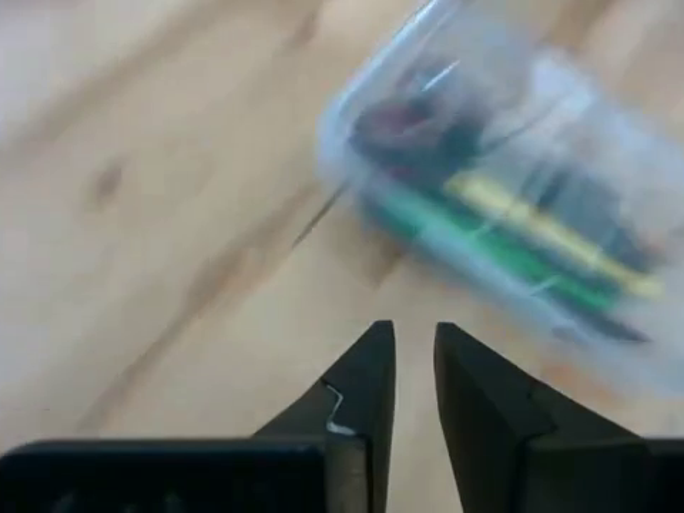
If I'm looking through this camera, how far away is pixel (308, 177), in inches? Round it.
About 9 in.
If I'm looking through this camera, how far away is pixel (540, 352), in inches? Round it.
About 9 in.
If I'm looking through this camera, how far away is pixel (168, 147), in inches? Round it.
About 9 in.
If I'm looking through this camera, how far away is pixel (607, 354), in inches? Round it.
About 9 in.
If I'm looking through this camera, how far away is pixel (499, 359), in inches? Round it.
About 3 in.
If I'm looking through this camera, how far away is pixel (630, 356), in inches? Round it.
About 9 in.
